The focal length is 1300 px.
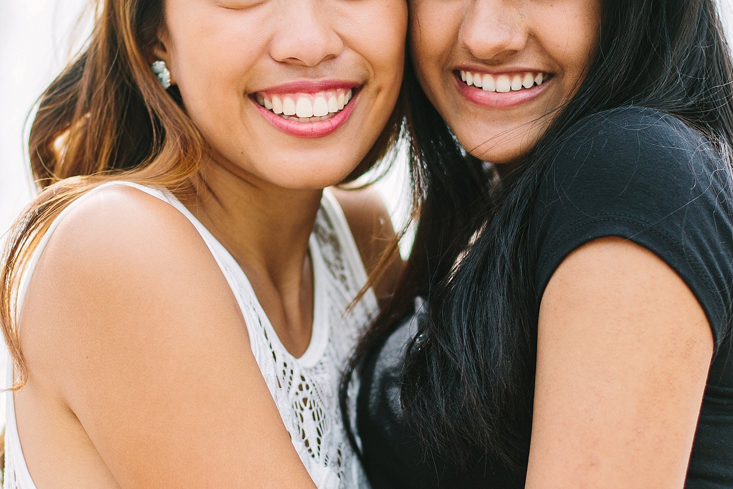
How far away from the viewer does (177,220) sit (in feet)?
5.94

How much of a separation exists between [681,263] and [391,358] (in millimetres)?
756

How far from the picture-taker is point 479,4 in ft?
6.78

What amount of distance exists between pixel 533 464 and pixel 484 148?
67 centimetres

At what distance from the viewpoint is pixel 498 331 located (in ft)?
5.97

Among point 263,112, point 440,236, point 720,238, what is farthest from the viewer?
point 440,236

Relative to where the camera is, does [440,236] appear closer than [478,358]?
No

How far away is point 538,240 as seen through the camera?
175 cm

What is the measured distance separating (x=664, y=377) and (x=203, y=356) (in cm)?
59

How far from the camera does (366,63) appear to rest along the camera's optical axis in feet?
6.84

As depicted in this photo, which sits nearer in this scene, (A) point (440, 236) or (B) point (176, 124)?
(B) point (176, 124)

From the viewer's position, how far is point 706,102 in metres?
1.96

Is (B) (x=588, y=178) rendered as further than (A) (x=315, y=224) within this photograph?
No

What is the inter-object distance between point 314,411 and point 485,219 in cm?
44

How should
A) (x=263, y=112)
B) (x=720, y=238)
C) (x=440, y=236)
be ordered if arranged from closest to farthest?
(x=720, y=238), (x=263, y=112), (x=440, y=236)

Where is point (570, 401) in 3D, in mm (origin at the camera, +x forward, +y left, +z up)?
(1615, -252, -195)

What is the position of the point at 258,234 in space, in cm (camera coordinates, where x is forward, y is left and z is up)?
(225, 19, 2)

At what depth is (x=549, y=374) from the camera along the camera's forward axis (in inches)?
64.4

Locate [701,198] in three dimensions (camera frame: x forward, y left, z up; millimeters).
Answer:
(1656, -422, 58)

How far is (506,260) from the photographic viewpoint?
5.99 ft

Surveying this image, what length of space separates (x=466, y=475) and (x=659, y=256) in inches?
19.2

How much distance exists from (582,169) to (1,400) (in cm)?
564

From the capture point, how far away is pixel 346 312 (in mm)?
2437
